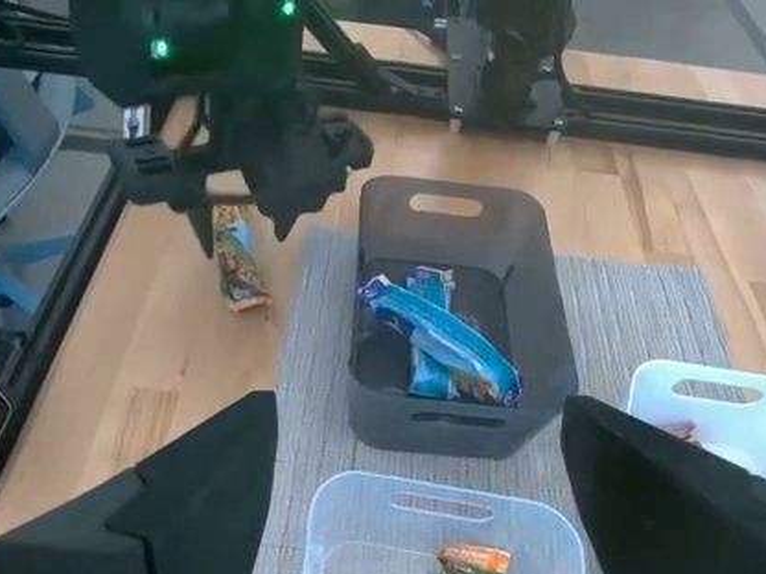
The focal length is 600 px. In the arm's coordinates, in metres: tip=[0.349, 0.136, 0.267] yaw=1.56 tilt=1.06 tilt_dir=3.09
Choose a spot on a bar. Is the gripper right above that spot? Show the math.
Bar: pixel (240, 258)
Going straight down, the gripper lands: below the image
Offset right in the image ≈ -0.093 m
Offset up in the image ≈ 0.303 m
Image right, in the arm's axes = (cos(yaw), sin(yaw)) = (cos(1.56), sin(1.56)) = (0.011, 1.000)
Image up, in the arm's axes = (-sin(yaw), cos(yaw)) = (-1.000, 0.011)
Move = offset right · image right + offset up · image up = -0.093 · (0.011, 1.000) + 0.303 · (-1.000, 0.011) = (-0.304, -0.090) m
Goal = tip + move = (0.349, 0.136) + (-0.304, -0.090) = (0.045, 0.046) m
Length of the move = √((-0.304)² + (-0.090)²) = 0.317 m
Lined up (within 0.02 m)? 0.317 ≥ 0.02, so no
